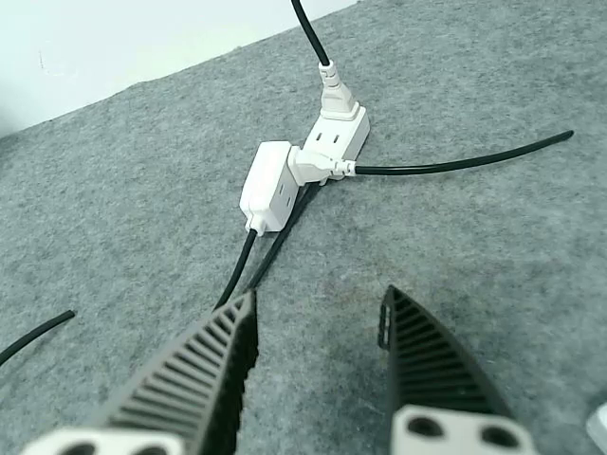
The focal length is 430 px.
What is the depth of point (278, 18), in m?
0.411
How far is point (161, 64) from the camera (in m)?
0.422
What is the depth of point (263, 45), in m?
0.413
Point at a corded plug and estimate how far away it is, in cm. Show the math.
Pixel: (270, 187)
Edge pixels: (257, 230), (286, 142)
Apparent size = √((286 − 257)² + (230 − 142)²) = 93 px
Actual size ≈ 5.6 cm
Depth = focal length × actual size / apparent size = 430 × 5.6 / 93 = 25.9 cm
